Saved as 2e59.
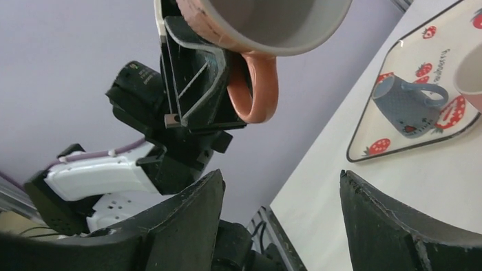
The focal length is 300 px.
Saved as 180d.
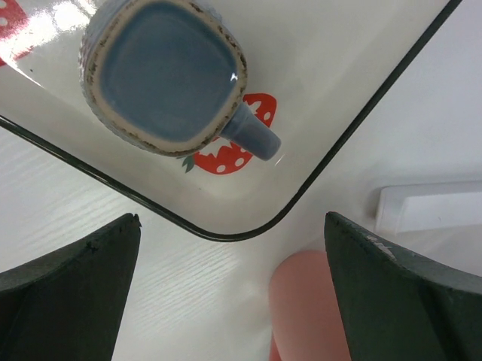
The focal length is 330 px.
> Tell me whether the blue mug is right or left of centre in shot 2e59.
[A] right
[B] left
A
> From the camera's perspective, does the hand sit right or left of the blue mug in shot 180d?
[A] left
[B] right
B
